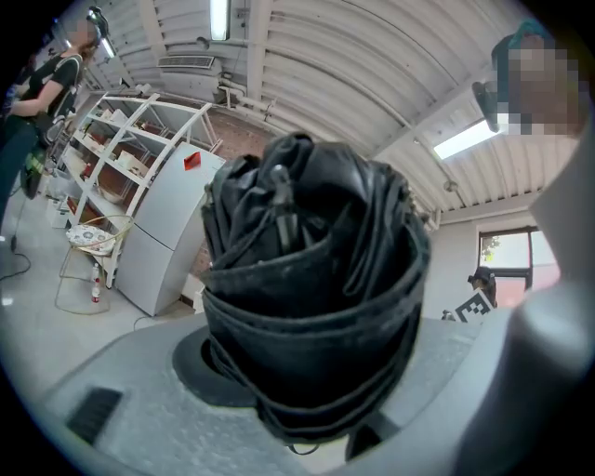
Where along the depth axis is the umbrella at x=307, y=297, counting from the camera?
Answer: 6.1cm
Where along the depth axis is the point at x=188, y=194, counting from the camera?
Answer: 93.2cm
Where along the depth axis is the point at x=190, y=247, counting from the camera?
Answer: 115.6cm
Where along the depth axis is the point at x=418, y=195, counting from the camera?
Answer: 200.9cm
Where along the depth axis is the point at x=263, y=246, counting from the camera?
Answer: 6.6cm
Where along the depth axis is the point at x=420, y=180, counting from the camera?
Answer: 173.6cm
